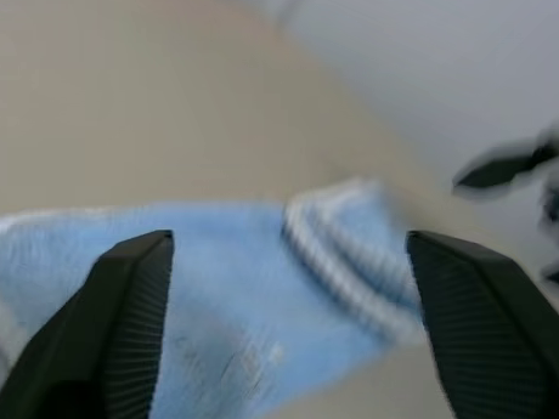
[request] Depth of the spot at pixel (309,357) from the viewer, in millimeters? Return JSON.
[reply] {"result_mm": 216}
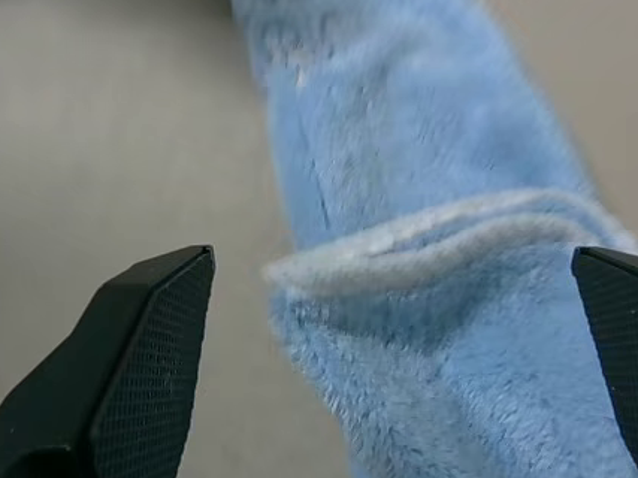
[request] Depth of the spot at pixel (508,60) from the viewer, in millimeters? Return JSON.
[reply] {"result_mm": 226}
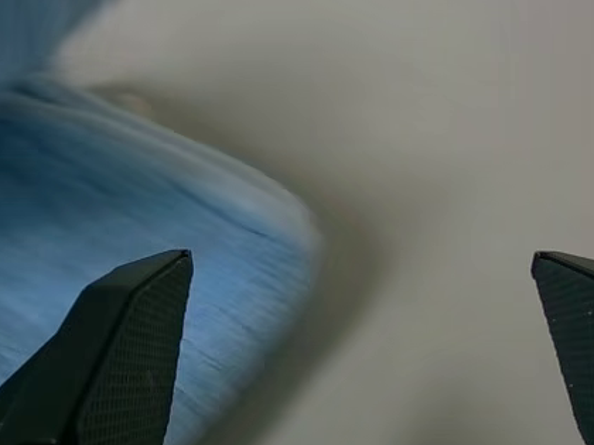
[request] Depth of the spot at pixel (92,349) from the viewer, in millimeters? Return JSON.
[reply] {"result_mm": 66}
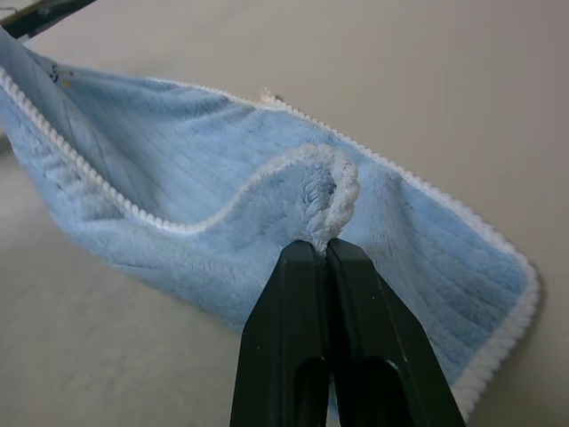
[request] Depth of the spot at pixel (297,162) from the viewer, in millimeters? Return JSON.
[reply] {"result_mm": 101}
